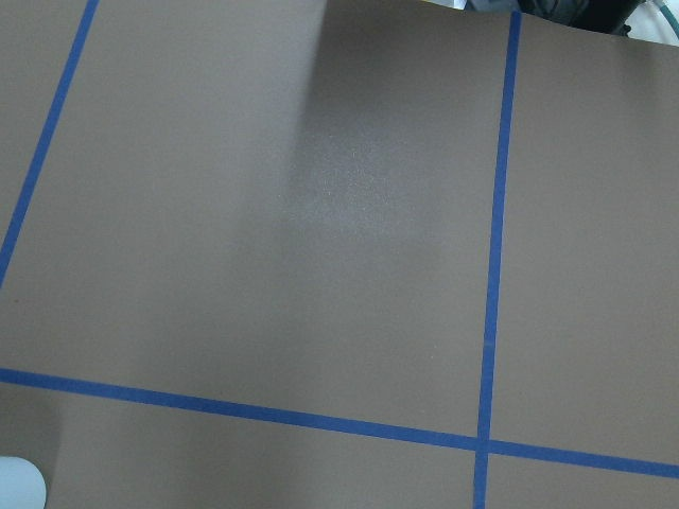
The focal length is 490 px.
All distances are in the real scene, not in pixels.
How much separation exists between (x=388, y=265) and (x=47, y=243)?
0.284 m

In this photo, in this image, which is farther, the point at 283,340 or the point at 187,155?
the point at 187,155

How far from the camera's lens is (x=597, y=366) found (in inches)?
16.04

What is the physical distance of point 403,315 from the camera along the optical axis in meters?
0.408

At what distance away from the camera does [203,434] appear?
14.75 inches

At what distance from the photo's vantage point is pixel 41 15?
45.6 centimetres

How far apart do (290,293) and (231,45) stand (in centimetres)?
24.4

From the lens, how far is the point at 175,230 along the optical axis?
0.413 metres

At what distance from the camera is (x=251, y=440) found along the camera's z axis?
37.6 centimetres

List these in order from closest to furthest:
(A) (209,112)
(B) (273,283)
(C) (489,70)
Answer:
(B) (273,283)
(A) (209,112)
(C) (489,70)

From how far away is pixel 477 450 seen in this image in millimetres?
385

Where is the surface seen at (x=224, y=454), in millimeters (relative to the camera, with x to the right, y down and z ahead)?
(-88, 154, 372)

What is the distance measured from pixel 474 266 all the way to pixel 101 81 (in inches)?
14.70

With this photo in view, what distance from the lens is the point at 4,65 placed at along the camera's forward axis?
44.1 cm

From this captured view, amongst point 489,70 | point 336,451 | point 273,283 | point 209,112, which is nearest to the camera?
point 336,451

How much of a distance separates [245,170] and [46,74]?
0.668ft

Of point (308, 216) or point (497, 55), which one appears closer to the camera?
point (308, 216)

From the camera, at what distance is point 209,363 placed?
0.388 meters

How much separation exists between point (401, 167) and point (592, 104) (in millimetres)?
201

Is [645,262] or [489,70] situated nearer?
[645,262]

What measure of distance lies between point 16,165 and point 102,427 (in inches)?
9.21

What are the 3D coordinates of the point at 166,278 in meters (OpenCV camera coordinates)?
(-0.143, 0.021, 0.403)

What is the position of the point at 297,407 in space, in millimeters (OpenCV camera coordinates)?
(-33, 122, 384)
